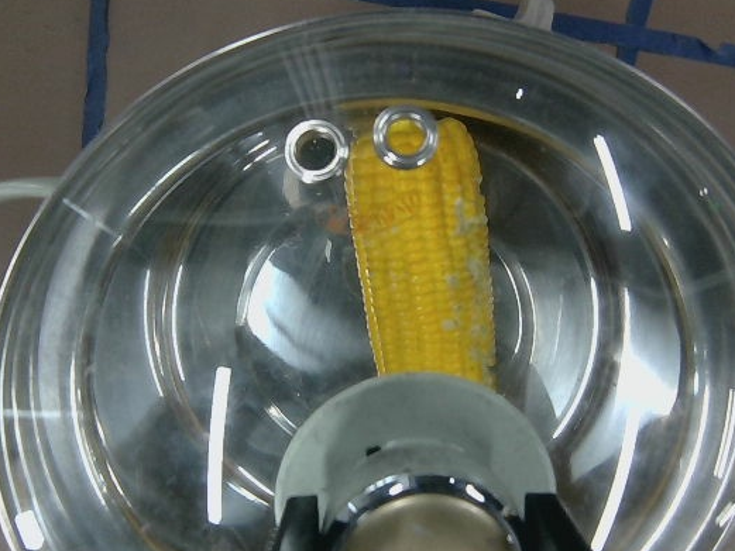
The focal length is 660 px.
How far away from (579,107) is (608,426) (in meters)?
0.129

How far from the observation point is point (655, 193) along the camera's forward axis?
20.1 cm

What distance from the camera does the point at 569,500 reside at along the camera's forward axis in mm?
255

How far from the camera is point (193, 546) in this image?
24.0cm

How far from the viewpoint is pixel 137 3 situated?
0.304 meters

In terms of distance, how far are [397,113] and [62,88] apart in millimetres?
193

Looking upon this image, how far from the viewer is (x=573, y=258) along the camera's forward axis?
0.264 meters

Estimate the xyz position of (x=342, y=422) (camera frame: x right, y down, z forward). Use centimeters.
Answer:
(-0.6, 3.7, 16.3)

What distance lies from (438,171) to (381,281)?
0.044m

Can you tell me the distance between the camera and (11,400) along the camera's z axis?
0.642ft

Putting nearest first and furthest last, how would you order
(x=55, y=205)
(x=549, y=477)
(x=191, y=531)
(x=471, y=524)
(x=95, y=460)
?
(x=471, y=524) < (x=549, y=477) < (x=55, y=205) < (x=95, y=460) < (x=191, y=531)

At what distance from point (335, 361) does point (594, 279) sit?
0.120 m

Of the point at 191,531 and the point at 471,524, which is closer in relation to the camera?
the point at 471,524

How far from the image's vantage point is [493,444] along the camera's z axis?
16.2 cm

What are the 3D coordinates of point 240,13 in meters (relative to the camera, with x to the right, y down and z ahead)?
(-0.058, -0.120, 0.304)

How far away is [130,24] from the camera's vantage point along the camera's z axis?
1.004ft

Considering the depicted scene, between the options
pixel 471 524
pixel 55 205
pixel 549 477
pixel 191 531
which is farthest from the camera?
pixel 191 531

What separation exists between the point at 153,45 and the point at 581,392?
9.70 inches

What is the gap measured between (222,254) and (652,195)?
6.38 inches

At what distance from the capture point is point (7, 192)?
20.7cm

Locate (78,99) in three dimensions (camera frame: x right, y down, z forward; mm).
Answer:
(-137, -84, 315)

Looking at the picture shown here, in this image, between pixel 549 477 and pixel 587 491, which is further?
pixel 587 491

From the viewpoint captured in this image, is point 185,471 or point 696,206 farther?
point 185,471
